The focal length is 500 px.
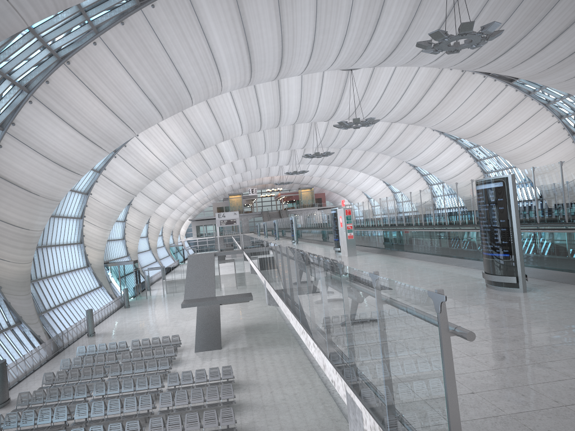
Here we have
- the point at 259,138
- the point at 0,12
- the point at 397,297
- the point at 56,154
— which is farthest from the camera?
the point at 259,138

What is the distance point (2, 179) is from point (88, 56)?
8.08 meters

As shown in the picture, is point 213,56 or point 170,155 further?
point 170,155

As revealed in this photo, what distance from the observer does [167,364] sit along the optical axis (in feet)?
73.6

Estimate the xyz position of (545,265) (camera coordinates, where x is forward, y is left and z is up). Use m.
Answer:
(9.00, -4.66, -0.91)

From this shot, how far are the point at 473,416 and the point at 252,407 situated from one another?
1557 cm

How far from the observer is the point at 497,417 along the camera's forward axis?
3.36 metres

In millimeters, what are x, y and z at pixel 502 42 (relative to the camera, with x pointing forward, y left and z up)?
(31625, -13641, 11002)

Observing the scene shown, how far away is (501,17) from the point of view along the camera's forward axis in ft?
96.2

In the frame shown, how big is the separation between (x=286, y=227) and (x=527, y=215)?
49.0 m

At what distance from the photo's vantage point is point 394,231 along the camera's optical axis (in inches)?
667

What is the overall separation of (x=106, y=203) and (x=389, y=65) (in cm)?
2765

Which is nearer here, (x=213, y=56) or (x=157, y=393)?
(x=157, y=393)

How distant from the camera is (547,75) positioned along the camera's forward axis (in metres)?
35.6

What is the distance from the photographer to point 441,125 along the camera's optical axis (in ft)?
174

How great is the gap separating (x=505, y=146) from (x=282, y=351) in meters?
38.6

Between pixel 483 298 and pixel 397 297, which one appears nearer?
pixel 397 297

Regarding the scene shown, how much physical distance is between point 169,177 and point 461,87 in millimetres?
36216

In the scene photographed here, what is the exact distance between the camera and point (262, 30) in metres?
27.1

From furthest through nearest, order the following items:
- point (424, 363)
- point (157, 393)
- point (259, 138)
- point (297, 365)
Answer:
1. point (259, 138)
2. point (297, 365)
3. point (157, 393)
4. point (424, 363)

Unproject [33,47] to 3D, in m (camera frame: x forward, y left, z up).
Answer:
(21.43, 10.91, 7.21)

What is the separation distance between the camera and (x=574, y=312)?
6.16m

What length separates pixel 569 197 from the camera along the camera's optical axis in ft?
34.2
